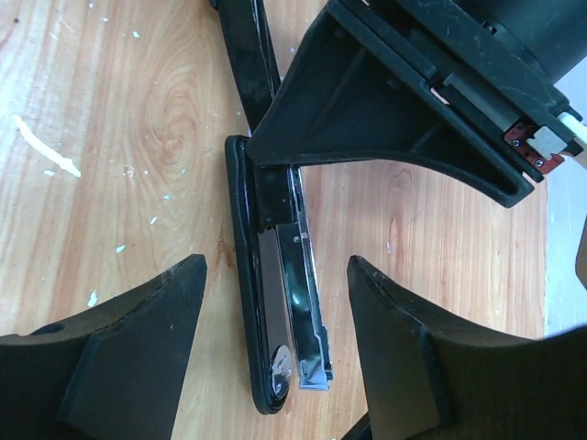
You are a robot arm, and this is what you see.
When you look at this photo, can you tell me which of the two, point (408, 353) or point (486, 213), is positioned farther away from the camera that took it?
point (486, 213)
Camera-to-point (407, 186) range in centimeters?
31.5 centimeters
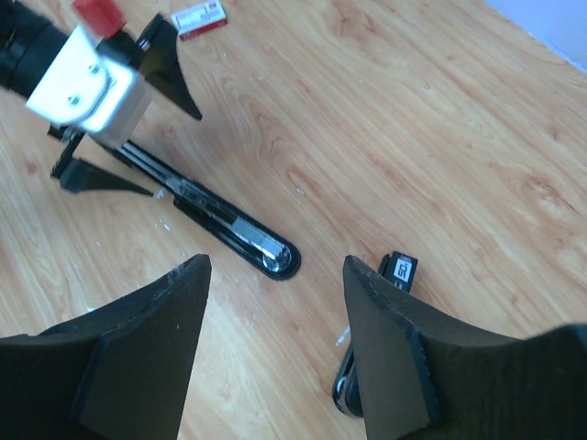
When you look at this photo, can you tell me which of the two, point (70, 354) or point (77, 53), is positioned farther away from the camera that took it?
point (77, 53)
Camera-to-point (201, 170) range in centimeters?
41.5 centimeters
